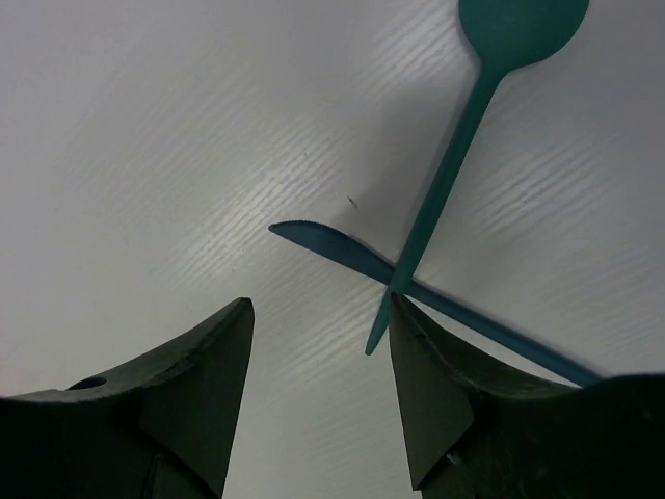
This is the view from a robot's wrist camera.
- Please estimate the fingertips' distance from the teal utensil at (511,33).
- approx 121 mm
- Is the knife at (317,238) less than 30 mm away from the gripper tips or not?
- No
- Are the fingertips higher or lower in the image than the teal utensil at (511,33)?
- Lower
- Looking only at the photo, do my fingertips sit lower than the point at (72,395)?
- No
